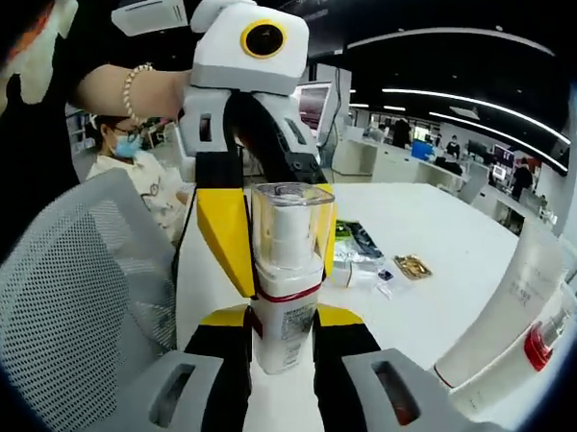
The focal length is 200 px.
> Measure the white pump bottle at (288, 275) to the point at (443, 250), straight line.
about 0.46 m
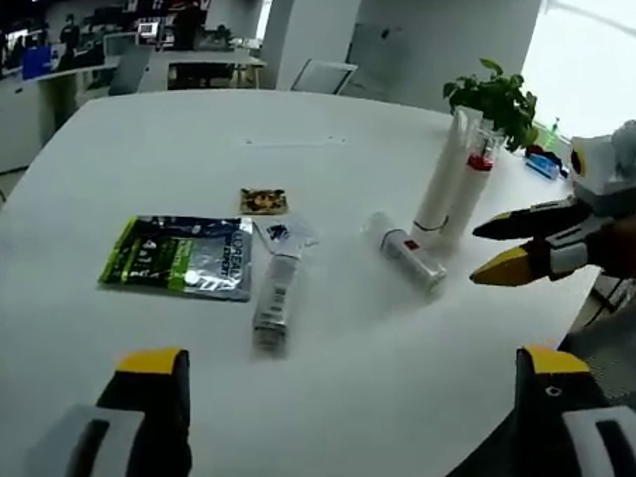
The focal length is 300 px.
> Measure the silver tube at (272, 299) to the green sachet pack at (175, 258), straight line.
about 0.12 m
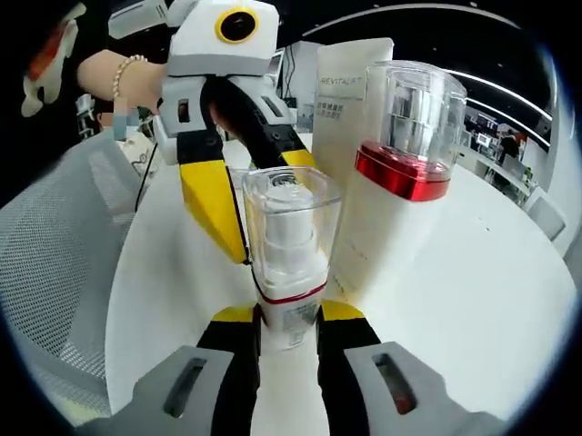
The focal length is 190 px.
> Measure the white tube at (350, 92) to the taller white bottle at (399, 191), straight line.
about 0.06 m
